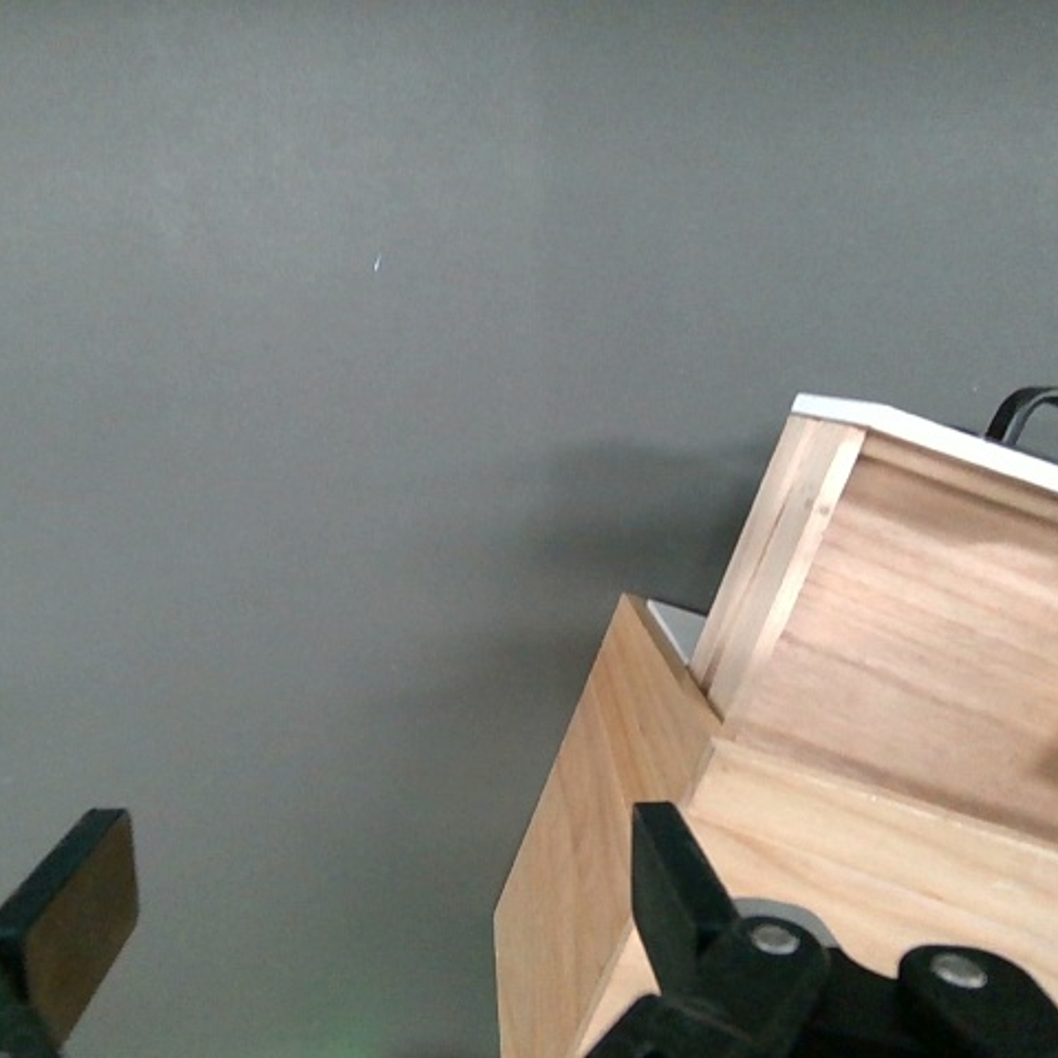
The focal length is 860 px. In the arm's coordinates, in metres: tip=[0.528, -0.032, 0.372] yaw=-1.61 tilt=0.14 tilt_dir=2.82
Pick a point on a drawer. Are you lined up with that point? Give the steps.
Drawer: pixel (942, 662)
Going straight down, the gripper lands at: (447, 506)
Gap right in the image ≈ 0.232 m
Gap up in the image ≈ -0.049 m
Image right, in the arm's axes = (cos(yaw), sin(yaw)) = (cos(-1.61), sin(-1.61)) = (-0.039, -0.999)
Image up, in the arm's axes = (-sin(yaw), cos(yaw)) = (0.999, -0.039)
Move = gap right · image right + gap up · image up = 0.232 · (-0.039, -0.999) + (-0.049) · (0.999, -0.039) = (-0.058, -0.230) m
Goal = tip + move = (0.528, -0.032) + (-0.058, -0.230) = (0.470, -0.262) m
Length of the move = √((-0.058)² + (-0.230)²) = 0.237 m
Lined up (within 0.02 m)? 0.237 ≥ 0.02, so no
